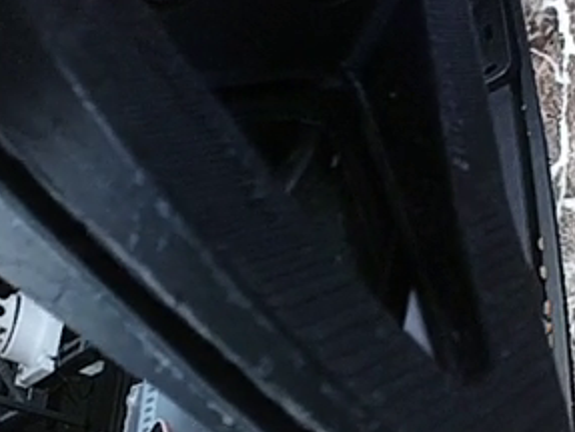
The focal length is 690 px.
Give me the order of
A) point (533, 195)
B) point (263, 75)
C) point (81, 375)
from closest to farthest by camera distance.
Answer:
point (263, 75)
point (533, 195)
point (81, 375)

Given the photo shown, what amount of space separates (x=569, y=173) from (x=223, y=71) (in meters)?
0.330

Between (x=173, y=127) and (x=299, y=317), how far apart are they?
0.060 feet

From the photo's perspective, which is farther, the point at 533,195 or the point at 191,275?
the point at 533,195

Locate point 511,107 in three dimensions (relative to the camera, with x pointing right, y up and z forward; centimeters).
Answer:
(14.3, 7.1, 42.0)

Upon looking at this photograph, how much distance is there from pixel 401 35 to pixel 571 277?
0.294 metres

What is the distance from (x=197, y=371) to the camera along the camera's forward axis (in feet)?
0.203

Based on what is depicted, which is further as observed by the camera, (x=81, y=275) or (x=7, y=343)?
(x=7, y=343)

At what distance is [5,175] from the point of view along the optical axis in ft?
0.217

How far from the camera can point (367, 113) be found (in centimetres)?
8.3

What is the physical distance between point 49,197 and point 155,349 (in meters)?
0.018

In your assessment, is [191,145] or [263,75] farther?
[263,75]

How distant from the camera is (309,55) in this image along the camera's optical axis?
8.1cm

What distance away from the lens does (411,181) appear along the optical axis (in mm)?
75

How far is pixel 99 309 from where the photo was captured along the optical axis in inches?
2.61

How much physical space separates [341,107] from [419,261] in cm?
2.5

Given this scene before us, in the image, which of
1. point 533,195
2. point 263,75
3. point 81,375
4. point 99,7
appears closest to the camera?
point 99,7

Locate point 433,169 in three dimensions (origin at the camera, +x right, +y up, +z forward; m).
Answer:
(0.016, 0.005, 0.072)

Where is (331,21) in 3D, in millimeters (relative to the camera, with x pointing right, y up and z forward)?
(5, 23, 78)

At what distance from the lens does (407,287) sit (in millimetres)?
75

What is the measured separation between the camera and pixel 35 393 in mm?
996

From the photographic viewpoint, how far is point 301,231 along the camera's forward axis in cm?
5.7
